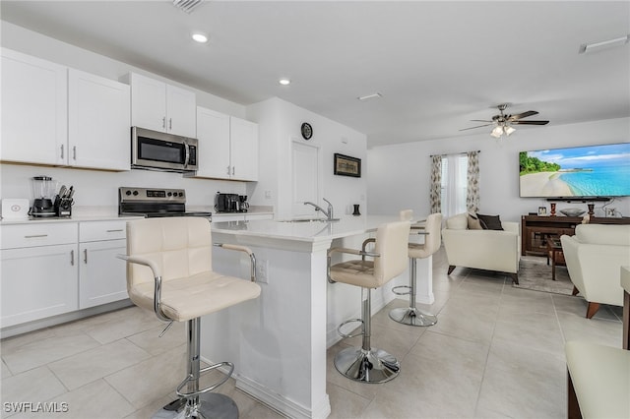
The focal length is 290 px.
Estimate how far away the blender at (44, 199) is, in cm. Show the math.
Endpoints: (43, 175), (42, 217)
Physical size ≈ 38.5 cm
Size in pixels = √((43 - 42)² + (217 - 175)²) = 42 px
Depth = focal length × physical size / size in pixels = 290 × 38.5 / 42 = 265.8 cm
